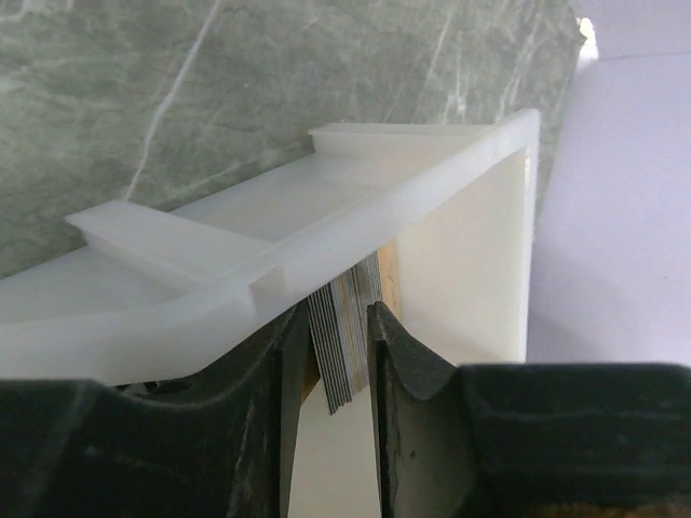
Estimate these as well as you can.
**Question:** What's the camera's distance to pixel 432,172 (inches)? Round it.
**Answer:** 4 inches or so.

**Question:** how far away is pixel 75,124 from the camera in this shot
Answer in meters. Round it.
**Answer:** Its depth is about 0.11 meters.

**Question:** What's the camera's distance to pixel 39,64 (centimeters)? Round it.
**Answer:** I'd say 10 centimeters.

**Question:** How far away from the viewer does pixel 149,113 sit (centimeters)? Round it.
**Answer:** About 12 centimeters from the camera.

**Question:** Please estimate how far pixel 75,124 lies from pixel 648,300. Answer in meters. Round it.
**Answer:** Best guess: 0.48 meters.

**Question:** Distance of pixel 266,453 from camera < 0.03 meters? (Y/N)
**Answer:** N.

